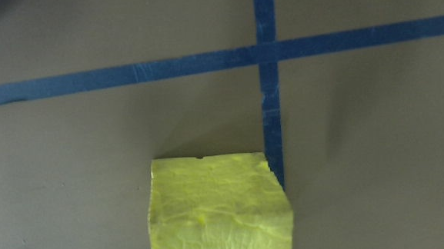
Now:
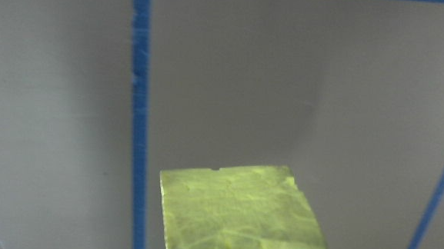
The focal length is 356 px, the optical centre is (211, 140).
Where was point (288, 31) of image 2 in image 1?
[433, 76]
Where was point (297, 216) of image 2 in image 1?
moved
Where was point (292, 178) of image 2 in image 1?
moved
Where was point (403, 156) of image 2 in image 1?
out of view
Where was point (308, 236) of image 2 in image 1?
moved
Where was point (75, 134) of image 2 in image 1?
hidden
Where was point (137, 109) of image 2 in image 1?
hidden
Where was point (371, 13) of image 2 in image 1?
out of view
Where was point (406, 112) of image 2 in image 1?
out of view
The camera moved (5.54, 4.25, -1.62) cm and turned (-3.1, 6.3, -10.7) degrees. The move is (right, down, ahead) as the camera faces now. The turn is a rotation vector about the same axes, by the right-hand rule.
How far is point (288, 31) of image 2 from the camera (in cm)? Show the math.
Same point in image 1: (433, 76)
Lens distortion: small
With the camera's turn undone = (433, 76) rotated by (3.1, -6.3, 10.7) degrees = (393, 97)
Parallax in x = 393 - 288 = 105 px
Pixels from centre = 393 - 211 = 182 px
Depth = (focal length * move right - pixels from centre * move ahead) / parallax = (356 * 5.54 - 182 * (-1.62)) / 105 = (1972.24 - (-294.84)) / 105 = 2267.08 / 105 = 21.6 cm
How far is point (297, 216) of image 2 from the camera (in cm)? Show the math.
Same point in image 1: it moved, so can't triangulate
Estimated depth: about 13.8 cm
